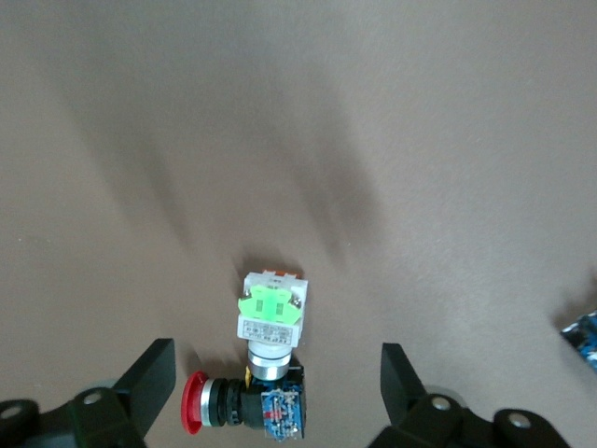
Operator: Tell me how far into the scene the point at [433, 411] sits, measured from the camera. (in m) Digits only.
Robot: 0.102
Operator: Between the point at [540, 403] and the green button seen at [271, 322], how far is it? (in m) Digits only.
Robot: 0.180
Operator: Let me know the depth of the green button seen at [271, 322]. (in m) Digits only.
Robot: 0.207
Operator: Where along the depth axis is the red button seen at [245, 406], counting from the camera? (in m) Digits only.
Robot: 0.225
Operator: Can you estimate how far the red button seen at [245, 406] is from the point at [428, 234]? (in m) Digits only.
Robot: 0.154
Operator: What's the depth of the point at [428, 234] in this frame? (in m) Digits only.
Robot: 0.213
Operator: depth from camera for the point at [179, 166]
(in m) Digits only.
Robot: 0.224
